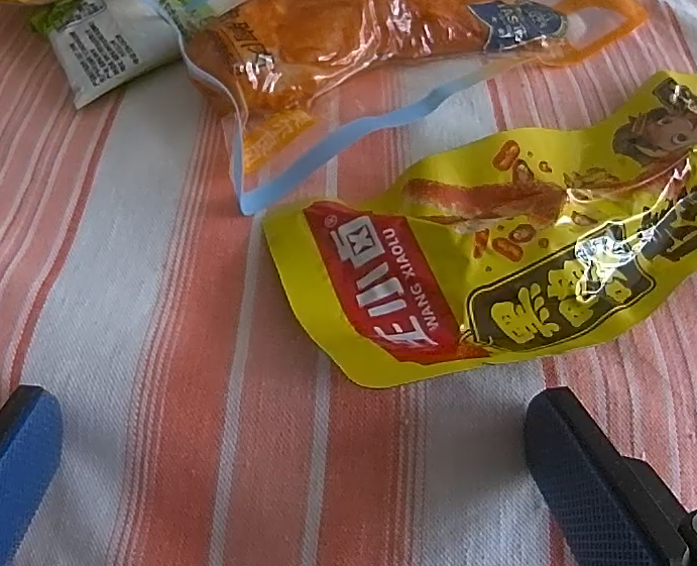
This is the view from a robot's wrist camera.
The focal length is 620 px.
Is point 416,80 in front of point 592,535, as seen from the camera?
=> no
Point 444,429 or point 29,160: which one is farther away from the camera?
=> point 29,160
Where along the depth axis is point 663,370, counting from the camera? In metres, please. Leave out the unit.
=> 0.128
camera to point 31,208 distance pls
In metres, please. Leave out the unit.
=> 0.147
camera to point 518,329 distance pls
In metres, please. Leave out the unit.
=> 0.123
